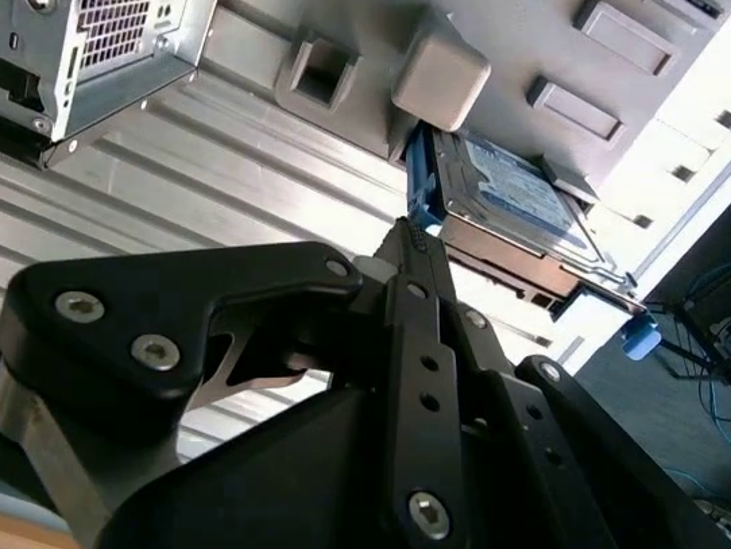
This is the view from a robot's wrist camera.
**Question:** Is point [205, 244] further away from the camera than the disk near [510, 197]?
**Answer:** Yes.

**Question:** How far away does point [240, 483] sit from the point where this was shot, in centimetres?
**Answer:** 6.4cm.

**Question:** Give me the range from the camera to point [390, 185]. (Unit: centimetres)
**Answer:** 36.6cm.

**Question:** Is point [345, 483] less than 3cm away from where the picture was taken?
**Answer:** No.

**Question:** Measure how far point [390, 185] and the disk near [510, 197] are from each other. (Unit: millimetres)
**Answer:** 126mm.

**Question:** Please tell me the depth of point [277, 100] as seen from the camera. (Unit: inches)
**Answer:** 13.3in.

